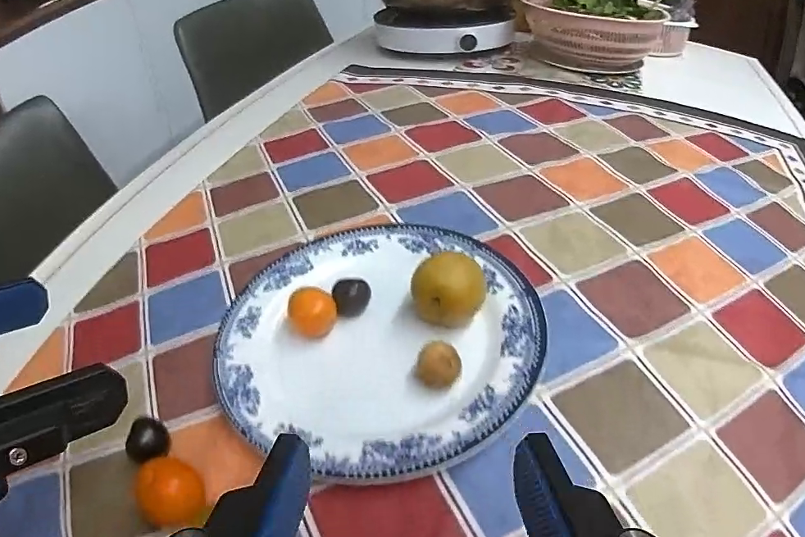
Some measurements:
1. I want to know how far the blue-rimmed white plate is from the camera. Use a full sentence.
By my estimate, the blue-rimmed white plate is 305 mm from the camera.
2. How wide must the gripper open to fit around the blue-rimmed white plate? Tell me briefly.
In reality, the blue-rimmed white plate is 213 mm wide.
